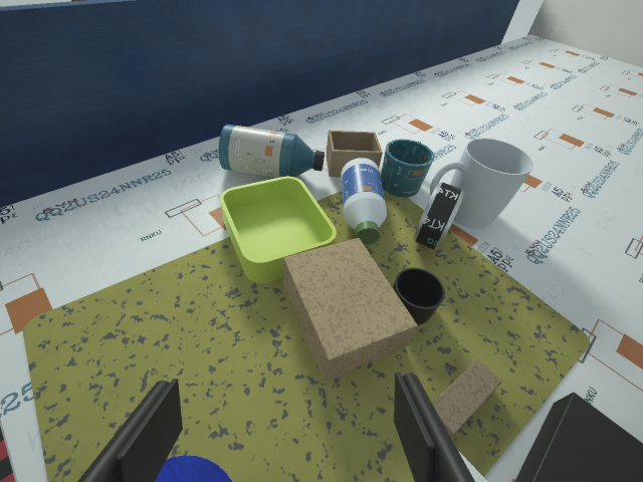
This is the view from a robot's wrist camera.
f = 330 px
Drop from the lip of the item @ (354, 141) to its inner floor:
4.5 centimetres
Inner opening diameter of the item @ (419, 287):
5.0 centimetres
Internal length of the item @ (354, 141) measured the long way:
7.3 centimetres
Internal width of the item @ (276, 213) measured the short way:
10.8 centimetres
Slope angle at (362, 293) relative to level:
0°
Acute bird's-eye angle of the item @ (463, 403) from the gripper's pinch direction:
35°
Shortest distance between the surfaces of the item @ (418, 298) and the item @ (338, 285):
0.9 centimetres
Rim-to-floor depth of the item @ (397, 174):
5.5 centimetres
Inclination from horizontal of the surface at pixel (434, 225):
69°
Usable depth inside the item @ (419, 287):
3.4 centimetres
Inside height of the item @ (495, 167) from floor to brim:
9.9 centimetres
